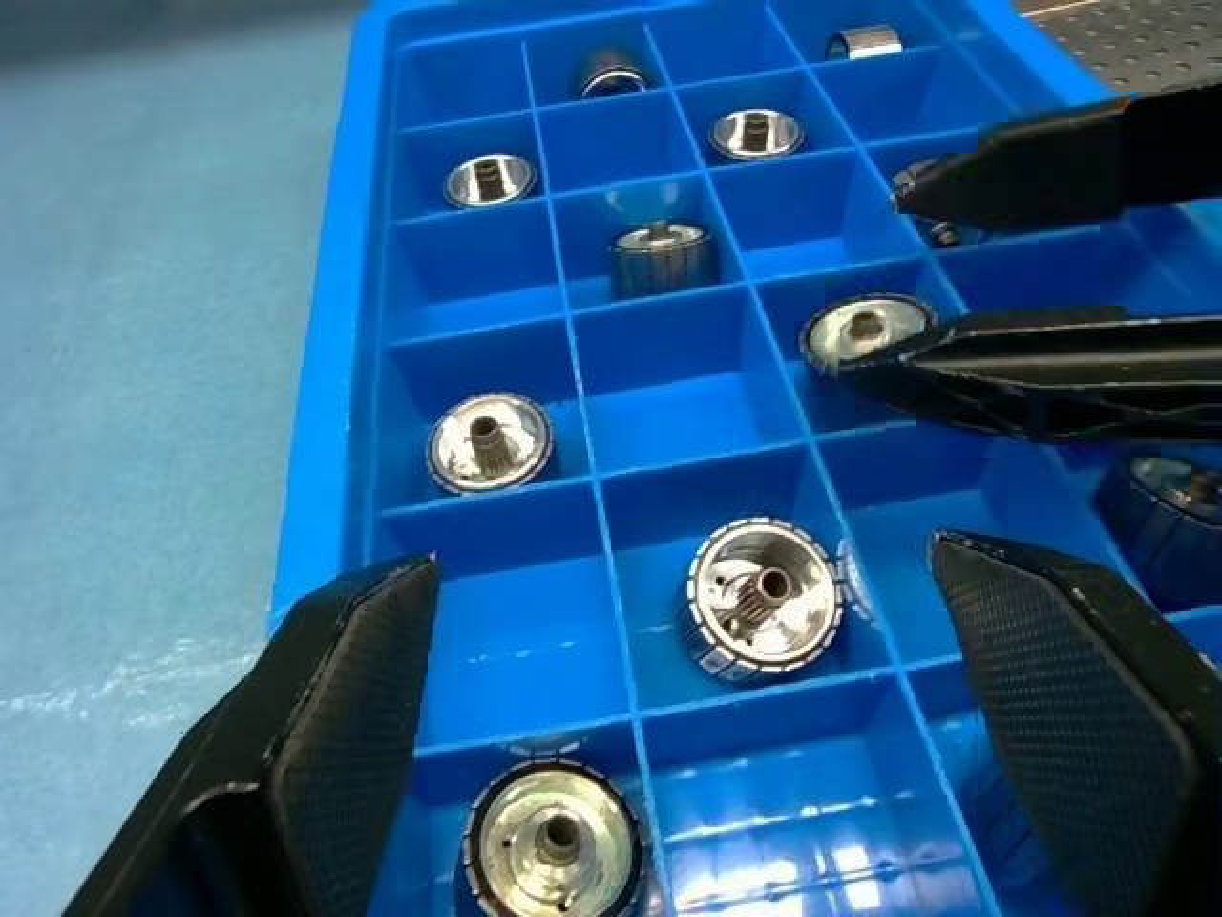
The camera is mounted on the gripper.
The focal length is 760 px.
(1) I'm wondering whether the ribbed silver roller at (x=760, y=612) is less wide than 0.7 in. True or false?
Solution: False
